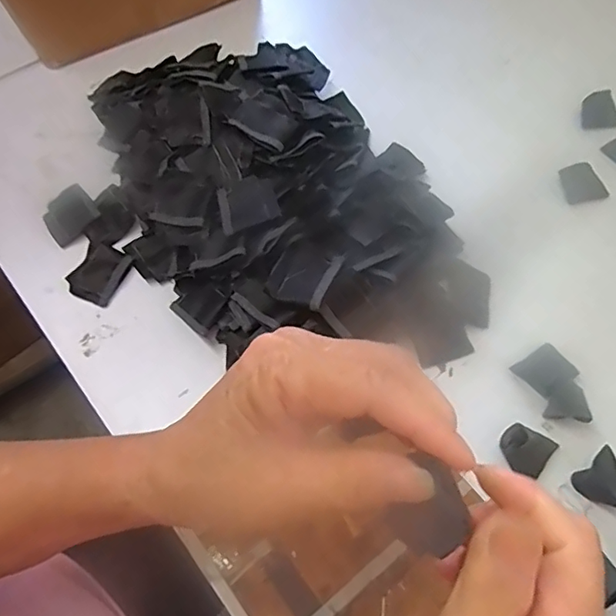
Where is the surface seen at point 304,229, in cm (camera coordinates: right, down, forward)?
(-0.3, -6.3, 43.1)

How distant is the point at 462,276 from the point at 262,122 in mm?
223

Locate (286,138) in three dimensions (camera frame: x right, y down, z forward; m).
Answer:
(-0.019, -0.150, 0.472)

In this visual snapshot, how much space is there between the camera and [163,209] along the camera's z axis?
459mm

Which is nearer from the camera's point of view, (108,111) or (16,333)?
(108,111)

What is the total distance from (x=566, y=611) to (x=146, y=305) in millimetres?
388

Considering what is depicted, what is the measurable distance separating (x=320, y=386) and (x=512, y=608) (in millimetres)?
90

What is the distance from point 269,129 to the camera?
47.5 centimetres

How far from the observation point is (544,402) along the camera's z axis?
0.435m

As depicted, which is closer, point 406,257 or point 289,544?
point 289,544

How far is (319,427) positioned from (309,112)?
1.241ft

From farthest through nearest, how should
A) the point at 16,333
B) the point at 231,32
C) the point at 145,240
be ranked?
the point at 16,333
the point at 231,32
the point at 145,240

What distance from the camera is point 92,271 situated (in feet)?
1.587

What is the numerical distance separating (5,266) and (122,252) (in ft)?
0.350

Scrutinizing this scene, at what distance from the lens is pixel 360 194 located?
451 mm

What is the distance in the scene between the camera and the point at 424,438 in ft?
0.567

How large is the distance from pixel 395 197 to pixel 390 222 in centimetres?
2.6

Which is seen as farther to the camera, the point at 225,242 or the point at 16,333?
the point at 16,333

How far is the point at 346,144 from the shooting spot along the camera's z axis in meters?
0.490

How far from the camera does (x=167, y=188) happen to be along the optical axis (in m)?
0.458

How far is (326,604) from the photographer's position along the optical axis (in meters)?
0.359

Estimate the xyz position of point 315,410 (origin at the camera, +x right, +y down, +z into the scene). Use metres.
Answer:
(0.002, 0.034, 0.175)

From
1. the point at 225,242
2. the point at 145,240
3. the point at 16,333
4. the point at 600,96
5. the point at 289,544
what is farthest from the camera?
the point at 16,333
